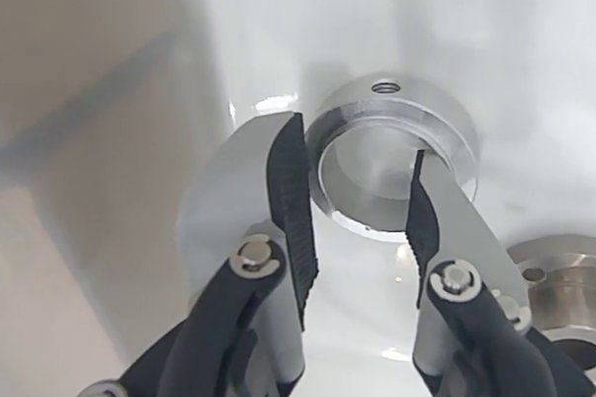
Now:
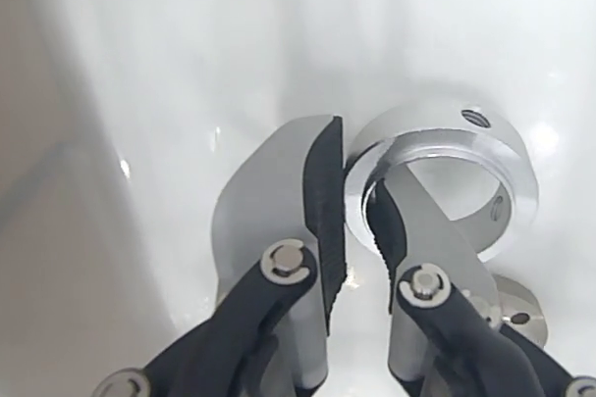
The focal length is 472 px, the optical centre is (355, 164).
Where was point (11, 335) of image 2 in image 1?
[102, 222]
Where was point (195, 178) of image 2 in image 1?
[297, 93]
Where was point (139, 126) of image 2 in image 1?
[247, 29]
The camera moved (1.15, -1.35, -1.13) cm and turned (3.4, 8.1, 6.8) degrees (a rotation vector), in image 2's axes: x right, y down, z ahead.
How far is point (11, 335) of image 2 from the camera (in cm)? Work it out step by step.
Same point in image 1: (102, 222)
Lens distortion: too large to triangulate
Estimated depth ≈ 10.6 cm
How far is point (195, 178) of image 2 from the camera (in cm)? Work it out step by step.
Same point in image 1: (297, 93)
Lens distortion: small
With the camera's turn undone = (297, 93) rotated by (-3.4, -8.1, -6.8) degrees = (222, 131)
Shift in y = 131 - 178 = -47 px
Pixels from centre = 131 - 164 = -33 px
Depth = (focal length × move down - pixels from centre × move ahead) / shift = (472 × (-1.35) - (-33) × (-1.13)) / (-47) = (-637.2 - 37.29) / (-47) = -674.49 / (-47) = 14.4 cm
